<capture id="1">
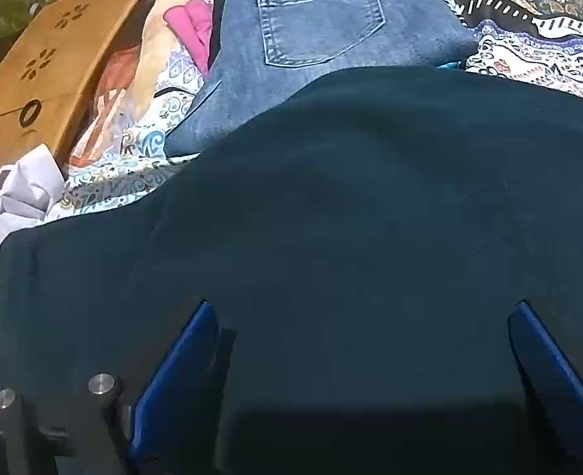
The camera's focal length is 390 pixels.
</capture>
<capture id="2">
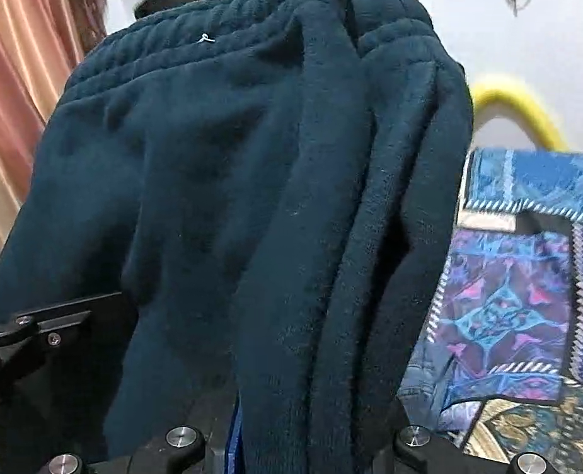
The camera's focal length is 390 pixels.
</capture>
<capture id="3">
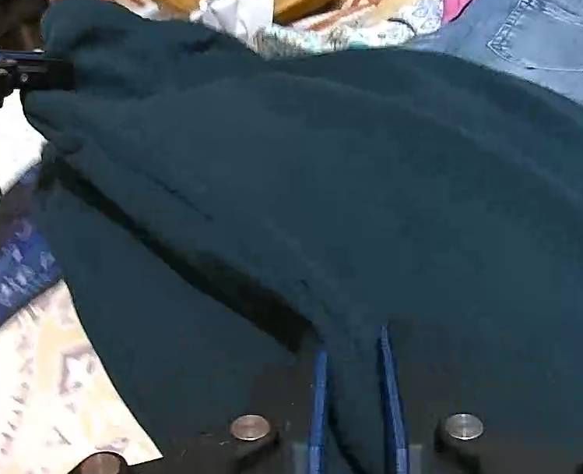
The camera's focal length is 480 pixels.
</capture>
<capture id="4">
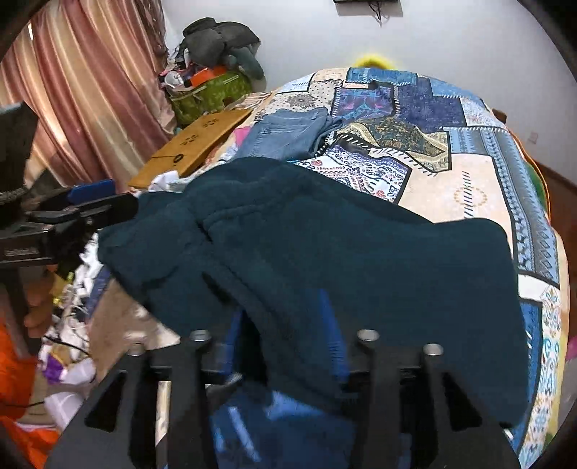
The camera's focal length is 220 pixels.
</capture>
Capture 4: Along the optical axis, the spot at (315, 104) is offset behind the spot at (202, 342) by 546 millimeters.
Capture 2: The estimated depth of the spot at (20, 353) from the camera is 91 millimeters.
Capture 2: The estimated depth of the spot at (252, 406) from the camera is 71 millimeters.
